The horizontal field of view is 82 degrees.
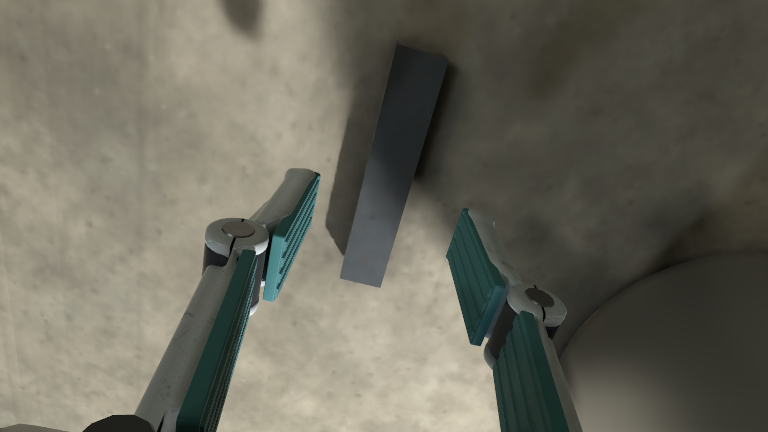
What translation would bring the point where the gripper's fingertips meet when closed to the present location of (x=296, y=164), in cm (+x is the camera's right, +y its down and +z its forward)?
(-5.0, -3.7, 8.2)

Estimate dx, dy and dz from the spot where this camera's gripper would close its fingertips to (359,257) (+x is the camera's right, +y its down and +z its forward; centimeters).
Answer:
(-1.4, 1.6, 7.8)

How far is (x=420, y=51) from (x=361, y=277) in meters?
0.125

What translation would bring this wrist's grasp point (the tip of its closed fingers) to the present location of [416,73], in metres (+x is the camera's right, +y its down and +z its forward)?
(0.015, -0.074, 0.036)

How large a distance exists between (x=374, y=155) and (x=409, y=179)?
0.87 inches

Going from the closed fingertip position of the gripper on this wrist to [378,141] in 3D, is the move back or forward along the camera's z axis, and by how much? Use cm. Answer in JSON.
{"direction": "forward", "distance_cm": 5.0}

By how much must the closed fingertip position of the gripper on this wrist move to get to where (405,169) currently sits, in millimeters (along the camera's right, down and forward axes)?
(11, -31, 56)

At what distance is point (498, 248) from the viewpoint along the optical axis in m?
0.157

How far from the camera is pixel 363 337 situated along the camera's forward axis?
30.4cm

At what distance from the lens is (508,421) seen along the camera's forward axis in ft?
0.365

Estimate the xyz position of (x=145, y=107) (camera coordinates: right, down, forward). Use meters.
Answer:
(-0.130, -0.059, 0.243)

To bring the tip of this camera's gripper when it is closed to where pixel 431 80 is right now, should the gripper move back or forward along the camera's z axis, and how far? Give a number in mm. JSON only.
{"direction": "forward", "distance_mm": 37}

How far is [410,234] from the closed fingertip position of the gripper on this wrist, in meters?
0.100

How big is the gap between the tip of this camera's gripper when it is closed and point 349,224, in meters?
0.100

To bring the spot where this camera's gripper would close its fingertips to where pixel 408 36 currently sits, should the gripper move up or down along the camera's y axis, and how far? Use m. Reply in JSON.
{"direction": "up", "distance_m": 0.098}

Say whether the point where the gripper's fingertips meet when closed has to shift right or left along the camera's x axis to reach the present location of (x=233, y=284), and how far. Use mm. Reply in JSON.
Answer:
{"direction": "left", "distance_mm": 35}

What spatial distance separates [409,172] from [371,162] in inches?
0.79

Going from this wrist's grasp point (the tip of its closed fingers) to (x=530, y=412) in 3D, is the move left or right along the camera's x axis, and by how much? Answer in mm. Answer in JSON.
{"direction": "right", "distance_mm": 33}

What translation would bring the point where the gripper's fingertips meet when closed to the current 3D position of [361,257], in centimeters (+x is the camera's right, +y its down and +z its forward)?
(-1.3, 1.6, 7.8)

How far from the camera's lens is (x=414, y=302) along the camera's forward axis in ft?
0.957
